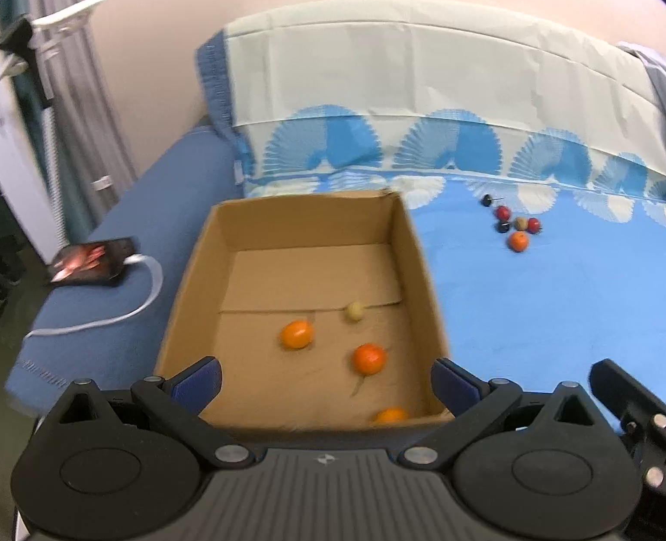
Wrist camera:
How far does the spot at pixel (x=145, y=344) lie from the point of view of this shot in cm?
32.9 centimeters
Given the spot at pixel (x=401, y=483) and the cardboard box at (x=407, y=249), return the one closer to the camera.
The spot at pixel (x=401, y=483)
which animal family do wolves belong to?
Wolves belong to the dog family, Canidae.
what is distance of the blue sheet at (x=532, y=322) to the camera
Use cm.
42.6 centimeters
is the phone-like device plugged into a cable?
Yes, a white cable is plugged into it.
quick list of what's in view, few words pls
open box, small fruit-like balls, bedding, phone, cable, gripper
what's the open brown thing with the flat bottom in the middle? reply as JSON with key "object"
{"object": "cardboard box"}
